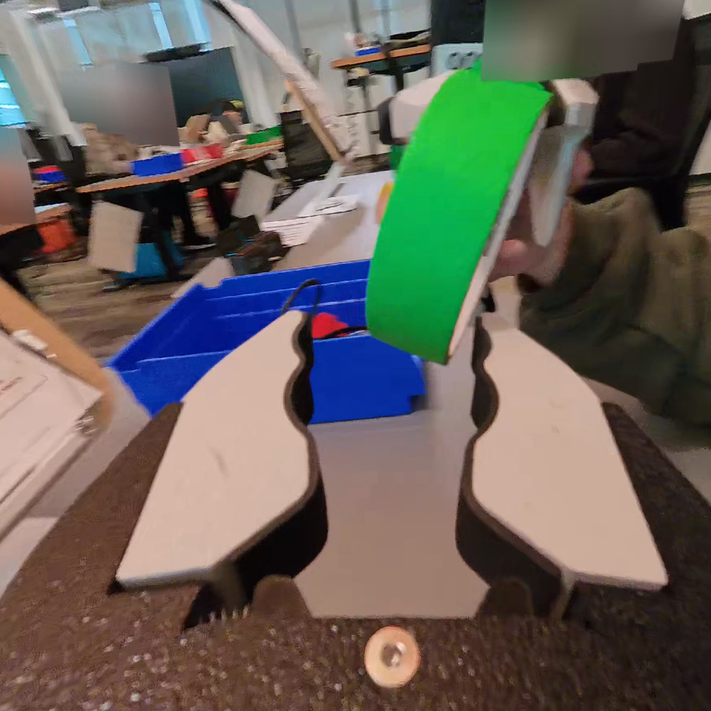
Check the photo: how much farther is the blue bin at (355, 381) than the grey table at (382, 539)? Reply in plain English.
The blue bin at (355, 381) sits deeper in the scene than the grey table at (382, 539), by 9.5cm.
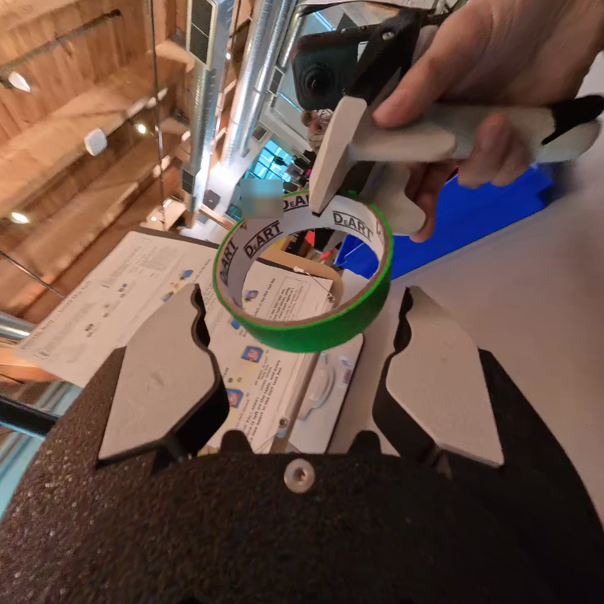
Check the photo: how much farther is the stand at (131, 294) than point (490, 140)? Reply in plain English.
The stand at (131, 294) sits deeper in the scene than point (490, 140), by 30.1cm.
